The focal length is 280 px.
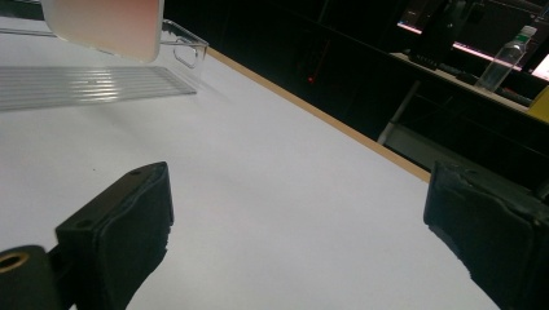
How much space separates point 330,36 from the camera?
1094mm

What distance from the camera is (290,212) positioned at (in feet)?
0.878

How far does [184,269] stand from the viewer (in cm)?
18.6

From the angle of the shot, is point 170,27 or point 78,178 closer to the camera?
point 78,178

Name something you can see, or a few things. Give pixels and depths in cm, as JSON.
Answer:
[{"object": "case", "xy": [104, 26], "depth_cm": 19.0}]

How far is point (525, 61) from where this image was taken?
1.250 meters

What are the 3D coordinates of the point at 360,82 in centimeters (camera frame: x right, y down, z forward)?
(54.7, -46.3, 175.6)

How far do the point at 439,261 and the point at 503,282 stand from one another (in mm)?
254

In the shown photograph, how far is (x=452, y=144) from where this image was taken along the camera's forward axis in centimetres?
154.1

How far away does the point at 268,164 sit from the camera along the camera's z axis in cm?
32.4

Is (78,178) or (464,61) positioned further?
(464,61)

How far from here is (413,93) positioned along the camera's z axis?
5.009ft

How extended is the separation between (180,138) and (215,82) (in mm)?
199

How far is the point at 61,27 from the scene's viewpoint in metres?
0.197

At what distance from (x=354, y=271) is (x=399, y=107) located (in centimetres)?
153.8

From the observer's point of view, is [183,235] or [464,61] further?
[464,61]

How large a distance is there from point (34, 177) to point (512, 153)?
6.125 ft

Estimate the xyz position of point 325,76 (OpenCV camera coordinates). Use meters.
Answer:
(0.358, -0.542, 1.922)
